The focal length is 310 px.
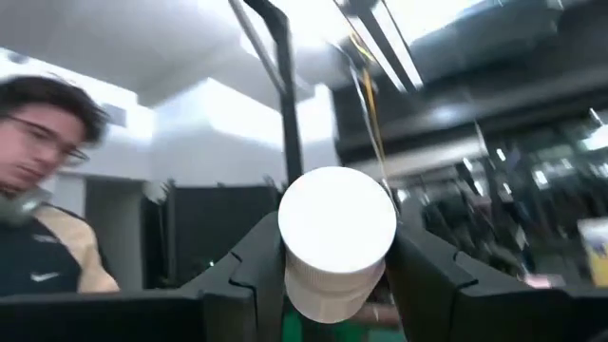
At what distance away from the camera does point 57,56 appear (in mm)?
2938

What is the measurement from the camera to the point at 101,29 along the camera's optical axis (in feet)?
9.28

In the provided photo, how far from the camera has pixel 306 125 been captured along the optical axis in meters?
4.10

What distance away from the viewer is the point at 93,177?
3.24 metres

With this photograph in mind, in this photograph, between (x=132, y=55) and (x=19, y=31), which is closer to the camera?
(x=19, y=31)

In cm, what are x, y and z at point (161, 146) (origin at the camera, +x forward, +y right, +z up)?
(357.5, -174.0, 30.3)

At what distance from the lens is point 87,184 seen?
10.530 feet

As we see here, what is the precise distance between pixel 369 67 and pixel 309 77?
890 mm

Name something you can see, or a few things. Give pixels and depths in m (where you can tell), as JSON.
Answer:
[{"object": "pill bottle", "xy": [338, 228], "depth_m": 0.083}, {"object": "person", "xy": [43, 218]}]

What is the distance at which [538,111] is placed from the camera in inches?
132.62

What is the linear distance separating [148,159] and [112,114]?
2.013 ft

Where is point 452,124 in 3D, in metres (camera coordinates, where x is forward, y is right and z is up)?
(3.782, 1.753, 0.589)

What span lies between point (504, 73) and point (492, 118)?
520 millimetres

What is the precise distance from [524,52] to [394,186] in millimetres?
2130

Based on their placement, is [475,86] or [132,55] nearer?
[132,55]

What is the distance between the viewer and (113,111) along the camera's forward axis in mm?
3430

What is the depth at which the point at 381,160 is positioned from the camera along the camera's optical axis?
4.25 meters

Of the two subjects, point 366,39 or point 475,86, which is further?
point 475,86
